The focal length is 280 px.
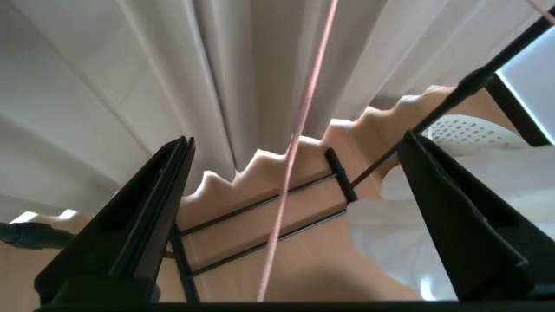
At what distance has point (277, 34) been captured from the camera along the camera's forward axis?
2.048 feet

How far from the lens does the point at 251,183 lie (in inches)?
49.89

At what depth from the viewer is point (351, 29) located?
694mm

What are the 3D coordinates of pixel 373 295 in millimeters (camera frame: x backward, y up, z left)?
(-1111, -552, -391)

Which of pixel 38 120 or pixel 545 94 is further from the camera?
pixel 545 94

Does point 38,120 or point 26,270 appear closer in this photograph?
point 38,120

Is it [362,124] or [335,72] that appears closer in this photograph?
[335,72]

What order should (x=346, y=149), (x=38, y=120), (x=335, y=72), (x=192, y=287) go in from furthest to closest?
1. (x=346, y=149)
2. (x=192, y=287)
3. (x=335, y=72)
4. (x=38, y=120)

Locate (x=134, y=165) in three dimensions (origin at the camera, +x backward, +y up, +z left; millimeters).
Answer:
(-887, -32, 437)

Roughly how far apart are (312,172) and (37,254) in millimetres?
1178

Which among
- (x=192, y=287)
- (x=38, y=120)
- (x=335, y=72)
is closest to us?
(x=38, y=120)

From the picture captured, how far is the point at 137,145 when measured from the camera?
787 mm

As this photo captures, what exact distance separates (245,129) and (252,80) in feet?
0.734

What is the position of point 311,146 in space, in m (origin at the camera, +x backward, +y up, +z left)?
(-1.354, 0.046, -0.178)

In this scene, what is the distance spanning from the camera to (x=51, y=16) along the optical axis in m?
0.401

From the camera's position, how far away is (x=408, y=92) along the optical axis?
4.308 ft

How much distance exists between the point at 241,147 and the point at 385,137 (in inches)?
29.82

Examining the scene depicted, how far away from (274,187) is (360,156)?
1.438 ft

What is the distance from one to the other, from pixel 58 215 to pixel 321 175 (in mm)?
1064

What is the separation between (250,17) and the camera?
0.573 metres

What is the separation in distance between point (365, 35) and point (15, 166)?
91.8 centimetres

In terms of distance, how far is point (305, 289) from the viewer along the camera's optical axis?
1.112m

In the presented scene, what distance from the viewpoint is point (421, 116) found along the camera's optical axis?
1.447m
